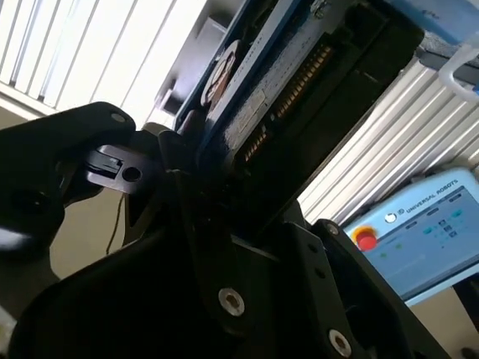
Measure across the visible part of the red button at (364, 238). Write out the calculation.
Actual size ≈ 3.0 cm
Endpoints: (361, 231), (370, 249)
Apparent size = sqrt((370 - 361)^2 + (249 - 231)^2) = 20 px
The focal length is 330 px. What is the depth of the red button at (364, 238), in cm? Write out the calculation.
Depth = focal length * actual size / apparent size = 330 * 3.0 / 20 = 49.5 cm
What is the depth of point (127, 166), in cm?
10.5
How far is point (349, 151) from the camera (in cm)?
48.8
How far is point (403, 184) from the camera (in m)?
0.515
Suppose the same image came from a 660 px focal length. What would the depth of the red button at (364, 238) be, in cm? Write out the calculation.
Depth = focal length * actual size / apparent size = 660 * 3.0 / 20 = 99.0 cm
